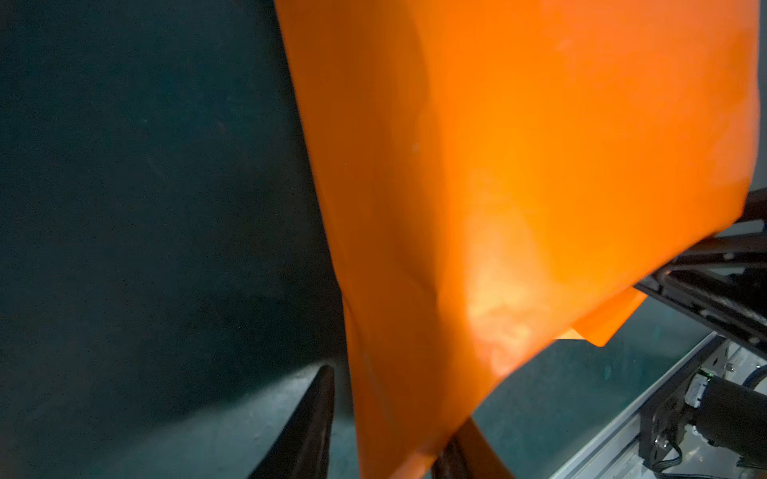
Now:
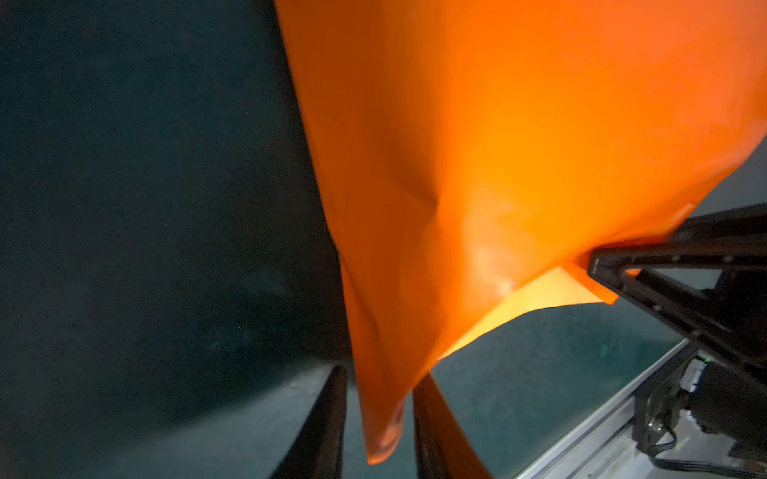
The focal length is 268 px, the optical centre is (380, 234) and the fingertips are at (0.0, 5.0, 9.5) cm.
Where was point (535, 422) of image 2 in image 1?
[543, 445]
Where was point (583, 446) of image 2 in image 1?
[590, 465]
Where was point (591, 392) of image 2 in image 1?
[596, 412]
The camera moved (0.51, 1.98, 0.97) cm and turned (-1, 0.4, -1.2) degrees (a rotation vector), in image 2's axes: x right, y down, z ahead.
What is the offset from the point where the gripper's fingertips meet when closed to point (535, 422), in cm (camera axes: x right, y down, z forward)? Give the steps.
In image 1: (543, 445)
Lens distortion: small, but non-square pixels can throw off triangulation
Depth ≈ 19.4 cm
Right of the camera ≈ 11.3 cm
Down from the camera ≈ 12.8 cm
Offset = (right, down, depth) - fingertips = (11.3, 12.8, 19.4) - (0.0, 5.0, 9.5) = (11.3, 7.8, 9.9) cm
Would closing now pinch that exact spot? no
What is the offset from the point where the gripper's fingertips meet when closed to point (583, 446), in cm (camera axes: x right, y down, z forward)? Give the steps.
In image 1: (590, 465)
Lens distortion: small
Without the rotation = (590, 465) rotated by (1, -0.4, 1.2) degrees = (579, 460)
Shift in y = 460 - 446 = 14 px
Pixels from centre = 460 - 234 = 226 px
Depth = (focal length * move down - pixels from centre * move ahead) / shift = (268 * 1.98 - 226 * 0.97) / 14 = (530.64 - 219.22) / 14 = 311.42 / 14 = 22.2 cm
Right of the camera ≈ 16.8 cm
Down from the camera ≈ 16.5 cm
Offset = (right, down, depth) - fingertips = (16.8, 16.5, 22.2) - (0.0, 5.0, 9.5) = (16.8, 11.5, 12.7) cm
Would closing now pinch that exact spot? no
